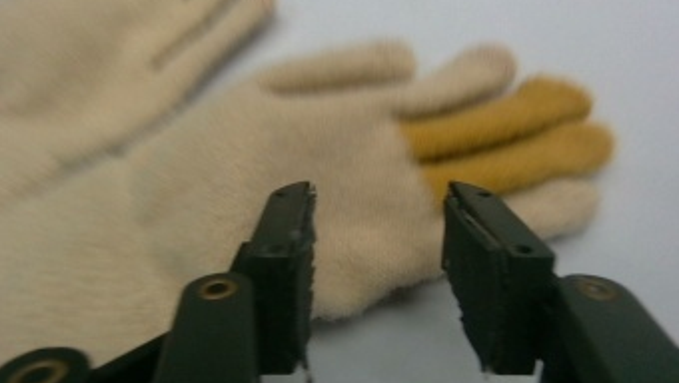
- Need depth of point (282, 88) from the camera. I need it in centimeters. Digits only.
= 15.8
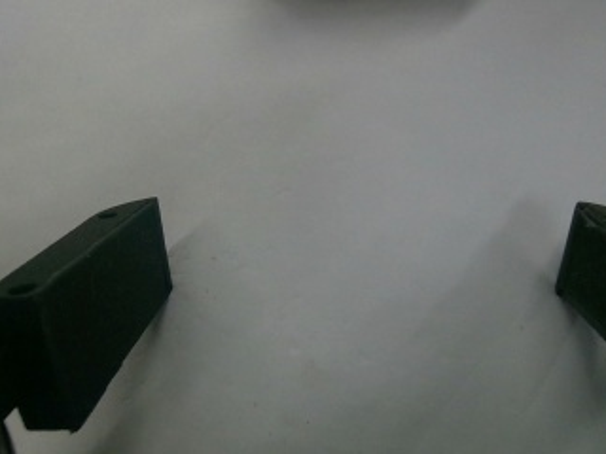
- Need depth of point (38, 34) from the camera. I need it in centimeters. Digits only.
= 13.5
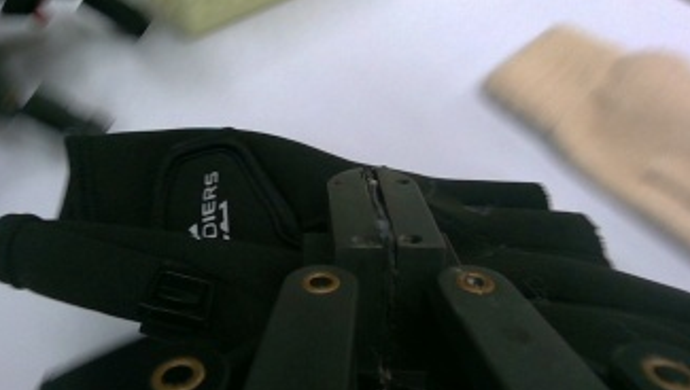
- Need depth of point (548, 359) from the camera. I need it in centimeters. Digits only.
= 5.7
